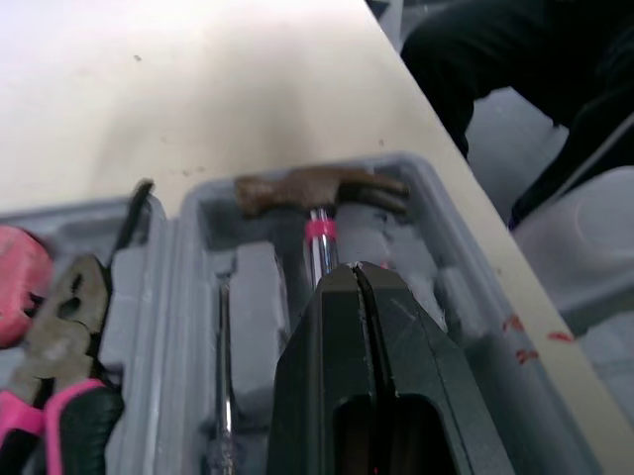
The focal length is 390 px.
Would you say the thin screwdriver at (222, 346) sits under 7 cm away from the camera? No.
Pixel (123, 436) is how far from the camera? Roughly 12 cm from the viewpoint.
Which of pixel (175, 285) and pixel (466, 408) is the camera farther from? Pixel (175, 285) sits farther back.
